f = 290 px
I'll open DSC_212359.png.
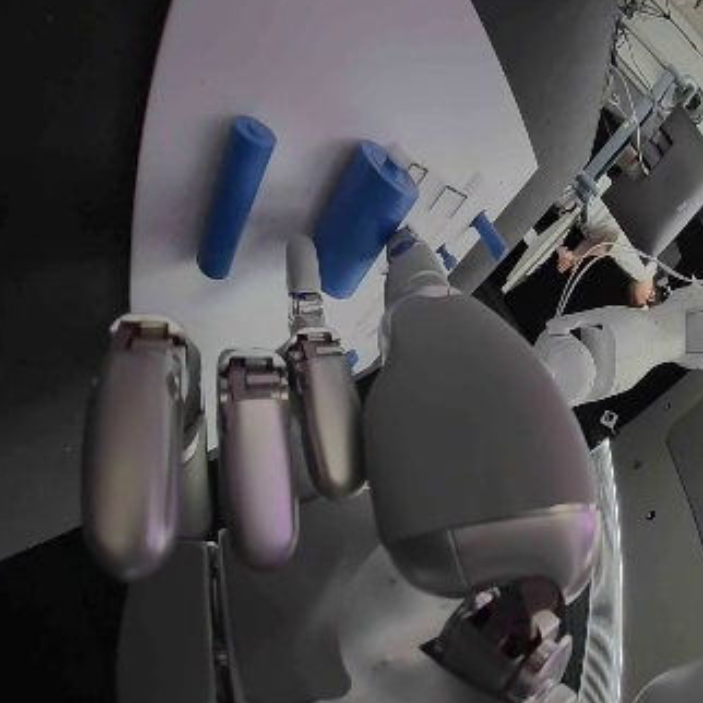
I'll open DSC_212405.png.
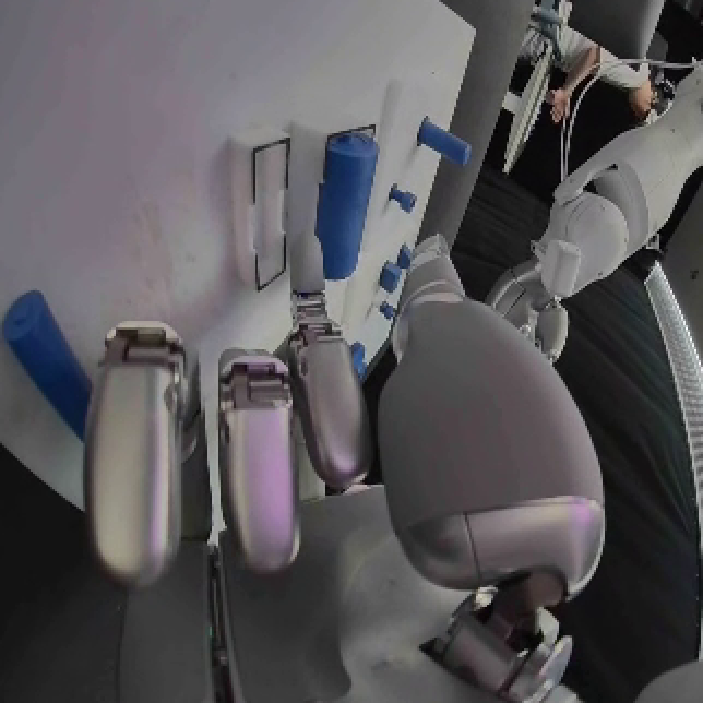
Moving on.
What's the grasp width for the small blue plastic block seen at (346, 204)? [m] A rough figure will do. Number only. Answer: 0.02
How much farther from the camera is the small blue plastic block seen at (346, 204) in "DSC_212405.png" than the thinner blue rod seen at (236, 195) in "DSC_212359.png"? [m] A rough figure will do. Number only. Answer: 0.04
